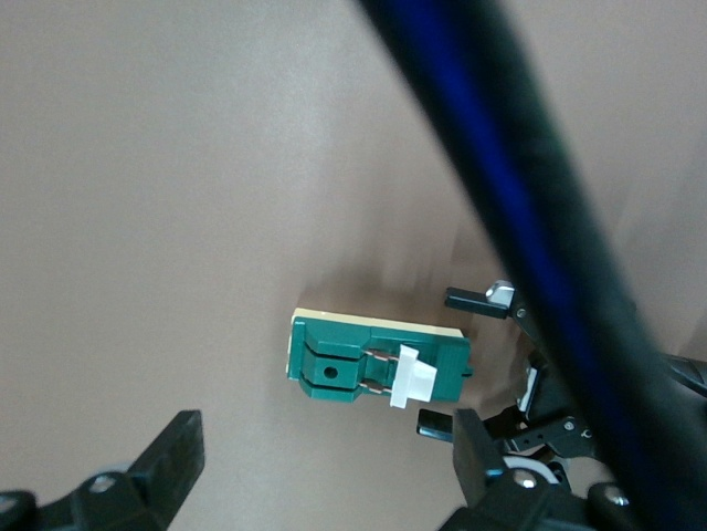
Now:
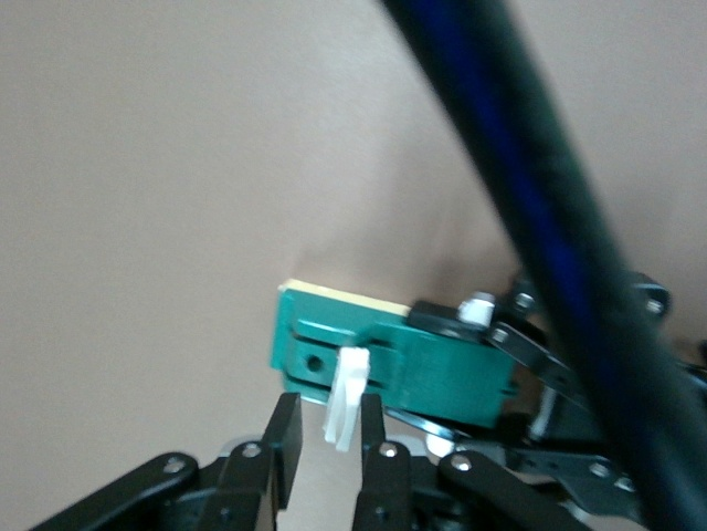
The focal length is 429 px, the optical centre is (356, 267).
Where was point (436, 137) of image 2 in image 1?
[404, 196]
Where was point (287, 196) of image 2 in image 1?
[291, 244]
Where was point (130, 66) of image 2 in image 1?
[152, 147]
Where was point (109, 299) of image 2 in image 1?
[137, 337]
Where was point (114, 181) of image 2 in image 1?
[139, 240]
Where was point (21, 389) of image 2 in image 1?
[52, 424]
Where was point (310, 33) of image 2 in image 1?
[305, 121]
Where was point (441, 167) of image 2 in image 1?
[409, 217]
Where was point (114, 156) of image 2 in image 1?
[139, 219]
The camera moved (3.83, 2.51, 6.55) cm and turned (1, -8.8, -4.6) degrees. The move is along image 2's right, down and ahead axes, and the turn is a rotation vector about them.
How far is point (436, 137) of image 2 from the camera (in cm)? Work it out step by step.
In image 1: (404, 196)
Lens distortion: small
Without the rotation = (404, 196) rotated by (-1, 8.8, 4.6) degrees = (478, 209)
Shift in y = 209 - 137 = 72 px
Pixels from centre = 209 - 267 = -58 px
Depth = (focal length * move down - pixels from centre * move ahead) / shift = (429 * 2.51 - (-58) * 6.55) / 72 = (1076.79 - (-379.9)) / 72 = 1456.69 / 72 = 20.2 cm
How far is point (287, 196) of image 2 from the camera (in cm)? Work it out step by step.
In image 1: (291, 244)
Lens distortion: small
Without the rotation = (291, 244) rotated by (-1, 8.8, 4.6) degrees = (359, 249)
Shift in x = 359 - 287 = 72 px
Pixels from centre = 359 - 356 = 3 px
Depth = (focal length * move right - pixels from centre * move ahead) / shift = (429 * 3.83 - 3 * 6.55) / 72 = (1643.07 - 19.65) / 72 = 1623.42 / 72 = 22.5 cm
